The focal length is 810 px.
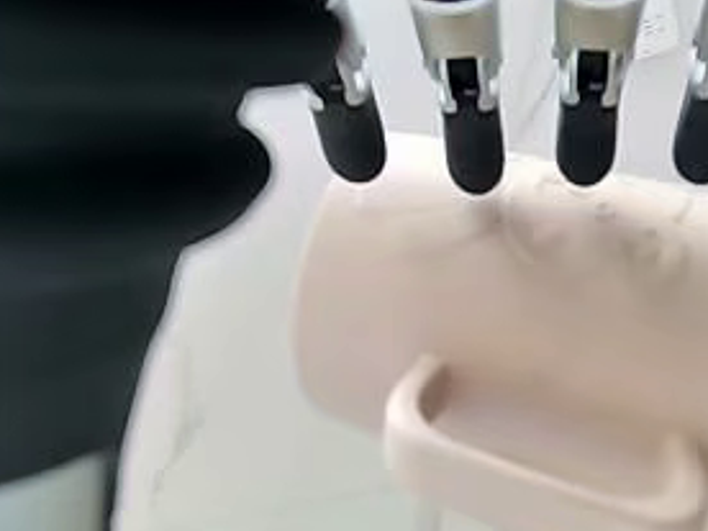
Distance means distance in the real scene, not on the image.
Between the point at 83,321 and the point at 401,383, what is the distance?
0.435 feet

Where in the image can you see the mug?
(586, 321)

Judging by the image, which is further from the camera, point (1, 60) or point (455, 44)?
point (455, 44)

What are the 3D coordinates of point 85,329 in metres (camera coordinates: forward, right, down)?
(0.078, -0.023, 0.006)

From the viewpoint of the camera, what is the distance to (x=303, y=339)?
0.728ft

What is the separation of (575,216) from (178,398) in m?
0.826

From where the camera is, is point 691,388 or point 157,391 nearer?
point 691,388

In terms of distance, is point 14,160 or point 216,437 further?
point 216,437

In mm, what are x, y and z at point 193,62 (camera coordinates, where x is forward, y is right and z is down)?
(65, -12, -15)

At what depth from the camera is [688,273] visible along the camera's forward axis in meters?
0.181

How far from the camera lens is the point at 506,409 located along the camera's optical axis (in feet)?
0.636

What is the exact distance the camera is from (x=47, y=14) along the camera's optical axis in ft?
0.189

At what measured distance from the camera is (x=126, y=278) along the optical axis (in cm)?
7.5

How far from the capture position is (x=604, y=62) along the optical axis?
151 mm

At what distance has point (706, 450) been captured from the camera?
0.174 meters

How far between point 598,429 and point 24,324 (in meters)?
0.144

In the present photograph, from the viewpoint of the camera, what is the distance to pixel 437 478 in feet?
0.608
